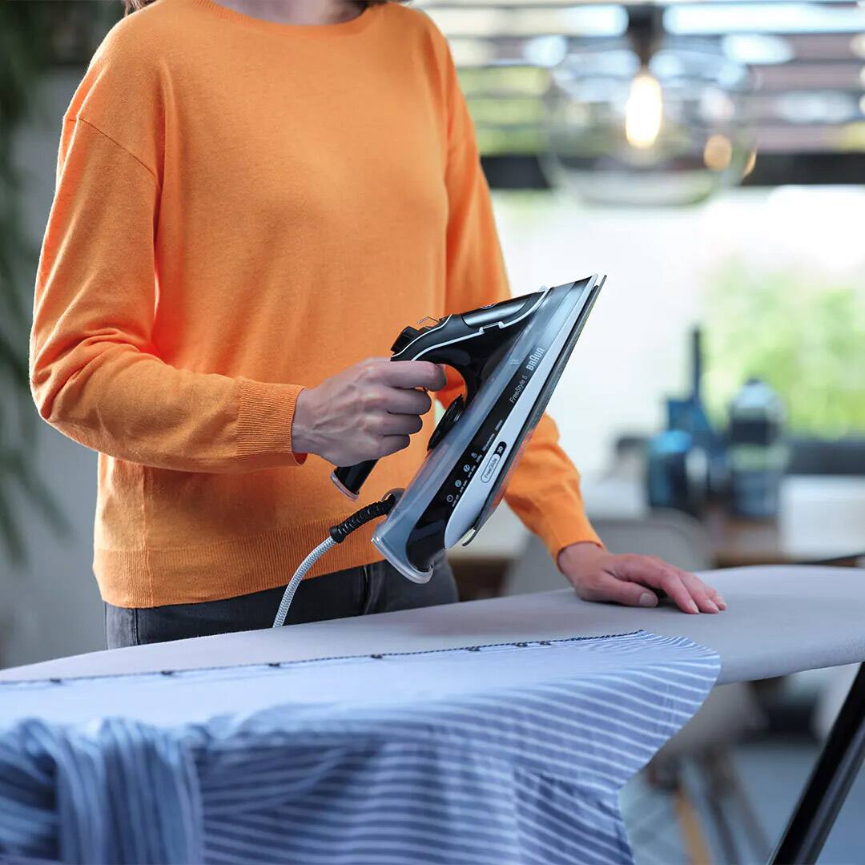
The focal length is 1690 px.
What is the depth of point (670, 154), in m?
2.795
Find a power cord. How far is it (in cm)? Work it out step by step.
Position in the image: (328, 544)
Opposite edges: (273, 625), (389, 492)
Size in pixels = sqrt((389 - 273)^2 + (625 - 492)^2) = 176 px
Physical size: about 15.1 cm
Depth = focal length * physical size / size in pixels = 1690 * 15.1 / 176 = 145.0 cm
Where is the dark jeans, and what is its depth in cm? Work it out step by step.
Position in the image: (267, 603)
Opposite edges: (106, 631), (453, 582)
Size in pixels = sqrt((453 - 106)^2 + (631 - 582)^2) = 350 px
Physical size: about 31.5 cm
Depth = focal length * physical size / size in pixels = 1690 * 31.5 / 350 = 152.1 cm
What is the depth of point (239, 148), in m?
1.455
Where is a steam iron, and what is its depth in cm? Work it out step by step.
Position in the image: (479, 417)
Opposite edges: (393, 565), (596, 274)
Size in pixels = sqrt((596 - 393)^2 + (565 - 274)^2) = 355 px
Physical size: about 29.1 cm
Depth = focal length * physical size / size in pixels = 1690 * 29.1 / 355 = 138.5 cm
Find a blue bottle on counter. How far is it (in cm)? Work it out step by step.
Position in the image: (756, 451)
Opposite edges: (754, 518), (756, 378)
Size in pixels = sqrt((756 - 754)^2 + (518 - 378)^2) = 140 px
Physical size: about 26.4 cm
Depth = focal length * physical size / size in pixels = 1690 * 26.4 / 140 = 318.7 cm
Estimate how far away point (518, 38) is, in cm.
398.1
